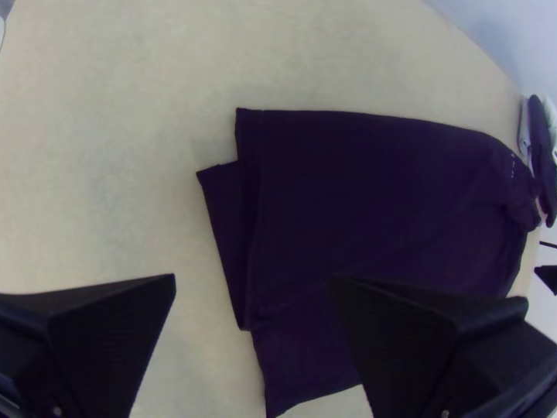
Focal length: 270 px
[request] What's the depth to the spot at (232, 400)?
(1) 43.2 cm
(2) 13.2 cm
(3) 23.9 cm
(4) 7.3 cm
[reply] 3
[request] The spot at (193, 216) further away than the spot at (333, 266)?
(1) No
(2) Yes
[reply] 1
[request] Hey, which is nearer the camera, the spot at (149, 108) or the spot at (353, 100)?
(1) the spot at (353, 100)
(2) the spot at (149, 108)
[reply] 2
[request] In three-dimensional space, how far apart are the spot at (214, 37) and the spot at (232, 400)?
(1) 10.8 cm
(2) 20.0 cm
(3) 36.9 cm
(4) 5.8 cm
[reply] 3
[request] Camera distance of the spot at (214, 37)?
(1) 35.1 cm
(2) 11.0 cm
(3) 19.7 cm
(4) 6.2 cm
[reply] 3
